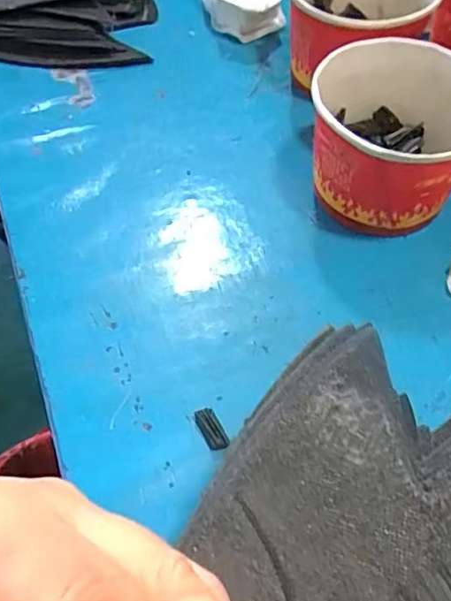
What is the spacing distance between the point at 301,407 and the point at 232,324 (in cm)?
16.2

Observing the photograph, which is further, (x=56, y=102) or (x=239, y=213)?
(x=56, y=102)

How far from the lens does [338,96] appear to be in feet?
1.377

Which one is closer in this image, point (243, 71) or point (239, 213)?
point (239, 213)

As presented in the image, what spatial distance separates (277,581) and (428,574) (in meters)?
0.047

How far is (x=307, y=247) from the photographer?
395 mm

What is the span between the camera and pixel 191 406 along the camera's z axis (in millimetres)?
329

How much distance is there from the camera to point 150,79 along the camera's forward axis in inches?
19.41

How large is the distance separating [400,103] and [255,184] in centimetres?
12.2

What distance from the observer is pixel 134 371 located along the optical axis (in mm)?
341

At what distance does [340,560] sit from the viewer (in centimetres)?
17.9

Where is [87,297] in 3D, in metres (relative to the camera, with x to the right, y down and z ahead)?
(-0.088, -0.002, 0.369)

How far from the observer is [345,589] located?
0.572 feet

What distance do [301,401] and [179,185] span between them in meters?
0.260

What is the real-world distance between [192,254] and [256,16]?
26.8 centimetres

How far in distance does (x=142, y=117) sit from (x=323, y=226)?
0.174 m

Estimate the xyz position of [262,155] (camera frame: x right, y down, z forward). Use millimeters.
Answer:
(29, -115, 456)

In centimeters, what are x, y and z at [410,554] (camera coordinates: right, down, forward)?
(5.9, 8.1, 17.9)

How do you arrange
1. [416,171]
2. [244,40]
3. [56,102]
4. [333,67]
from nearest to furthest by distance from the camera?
[416,171] → [333,67] → [56,102] → [244,40]

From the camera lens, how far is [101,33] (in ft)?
1.643

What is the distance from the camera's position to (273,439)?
19.8 cm

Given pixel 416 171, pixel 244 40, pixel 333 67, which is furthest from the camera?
pixel 244 40

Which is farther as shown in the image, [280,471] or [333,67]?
[333,67]
